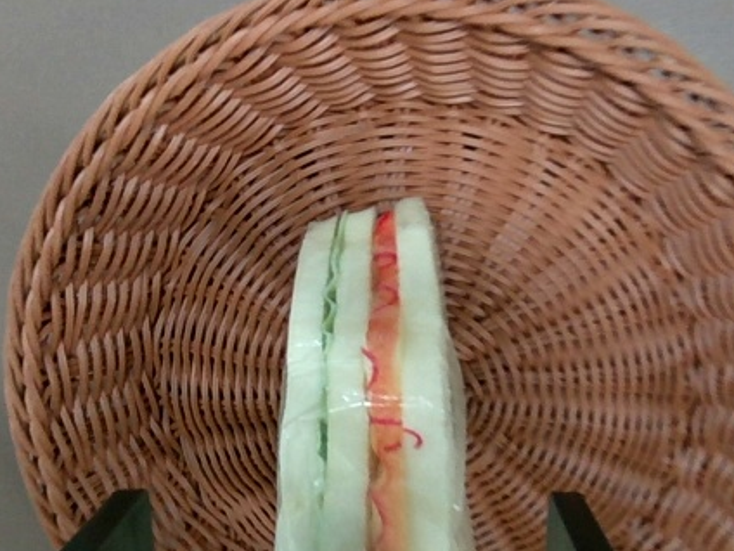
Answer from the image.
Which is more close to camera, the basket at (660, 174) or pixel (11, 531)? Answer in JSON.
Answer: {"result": "basket at (660, 174)"}
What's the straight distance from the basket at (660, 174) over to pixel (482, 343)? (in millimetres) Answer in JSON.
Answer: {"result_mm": 92}
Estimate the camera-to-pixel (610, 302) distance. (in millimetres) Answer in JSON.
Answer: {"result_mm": 250}
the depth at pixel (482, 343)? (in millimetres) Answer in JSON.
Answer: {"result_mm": 264}
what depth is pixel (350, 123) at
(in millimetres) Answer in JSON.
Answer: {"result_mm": 256}
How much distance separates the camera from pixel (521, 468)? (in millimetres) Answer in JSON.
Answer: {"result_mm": 271}
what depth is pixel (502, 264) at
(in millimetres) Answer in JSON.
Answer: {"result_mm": 255}
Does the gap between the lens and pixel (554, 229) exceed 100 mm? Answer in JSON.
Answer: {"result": true}
